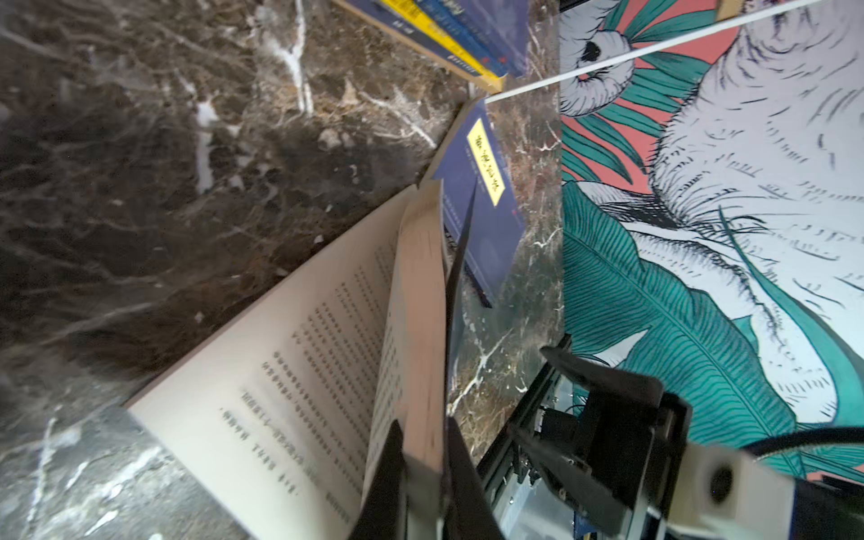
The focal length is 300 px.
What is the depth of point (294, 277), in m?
0.171
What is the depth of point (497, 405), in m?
0.408
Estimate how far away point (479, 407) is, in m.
0.366
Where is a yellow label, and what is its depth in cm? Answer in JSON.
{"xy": [478, 141], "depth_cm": 32.3}
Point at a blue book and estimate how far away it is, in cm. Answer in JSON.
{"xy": [475, 49], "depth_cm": 19.7}
